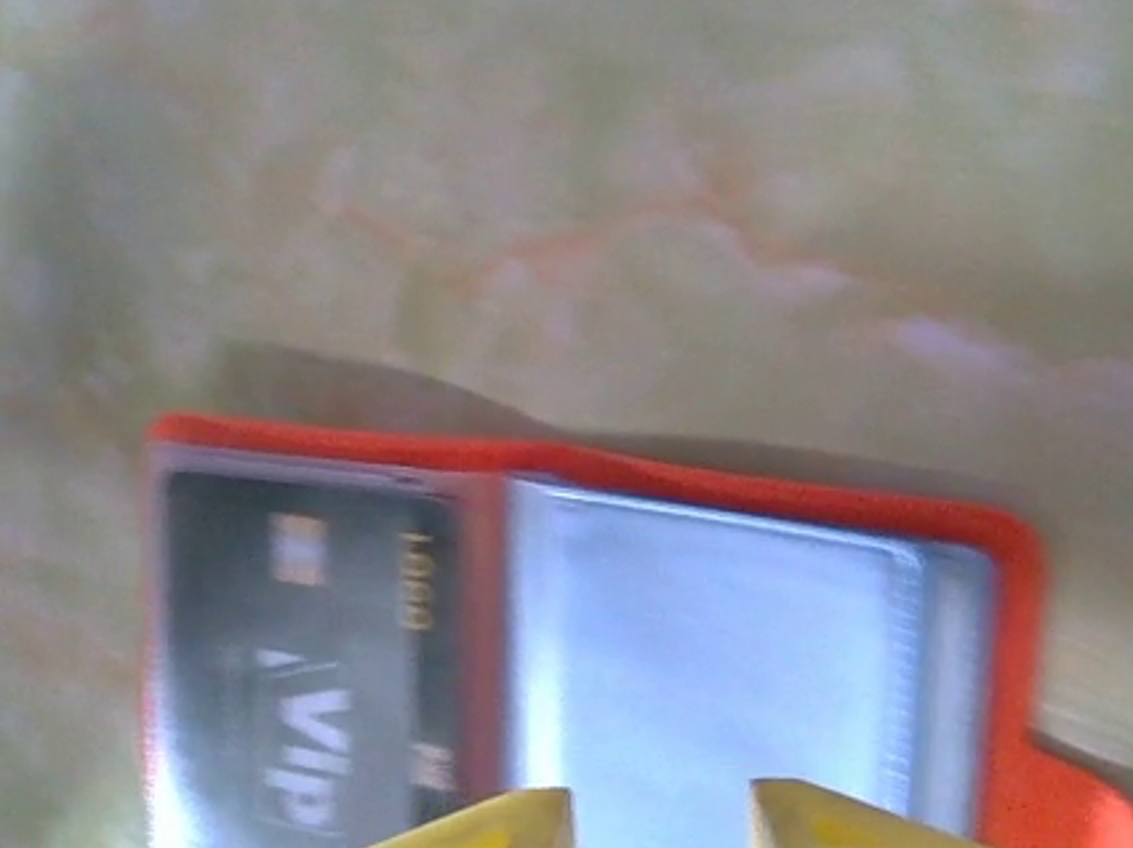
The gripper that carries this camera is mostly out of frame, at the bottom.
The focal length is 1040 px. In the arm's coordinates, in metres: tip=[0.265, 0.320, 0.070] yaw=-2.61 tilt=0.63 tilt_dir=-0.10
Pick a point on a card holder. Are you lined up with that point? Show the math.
Card holder: pixel (715, 644)
Going straight down, the gripper lands at: (844, 684)
Gap right in the image ~ -0.018 m
Gap up in the image ~ 0.003 m
Image right, in the arm's axes = (cos(yaw), sin(yaw)) = (cos(-2.61), sin(-2.61)) = (-0.862, -0.507)
Image up, in the arm's axes = (-sin(yaw), cos(yaw)) = (0.507, -0.862)
Move = gap right * image right + gap up * image up = -0.018 * (-0.862, -0.507) + 0.003 * (0.507, -0.862) = (0.017, 0.007) m
Goal = tip + move = (0.265, 0.320) + (0.017, 0.007) = (0.282, 0.327) m
Distance to move = sqrt(0.017**2 + 0.007**2) = 0.018 m
Lined up (within 0.02 m)? 0.018 < 0.02, so yes
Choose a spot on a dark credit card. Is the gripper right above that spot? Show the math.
Dark credit card: pixel (305, 668)
Going straight down, the gripper lands at: (844, 684)
Gap right in the image ~ -0.087 m
Gap up in the image ~ -0.007 m
Image right, in the arm's axes = (cos(yaw), sin(yaw)) = (cos(-2.61), sin(-2.61)) = (-0.862, -0.507)
Image up, in the arm's axes = (-sin(yaw), cos(yaw)) = (0.507, -0.862)
Move = gap right * image right + gap up * image up = -0.087 * (-0.862, -0.507) + (-0.007) * (0.507, -0.862) = (0.071, 0.050) m
Goal = tip + move = (0.265, 0.320) + (0.071, 0.050) = (0.336, 0.370) m
Distance to move = sqrt(0.071**2 + 0.050**2) = 0.087 m
Lined up (within 0.02 m)? 0.087 >= 0.02, so no
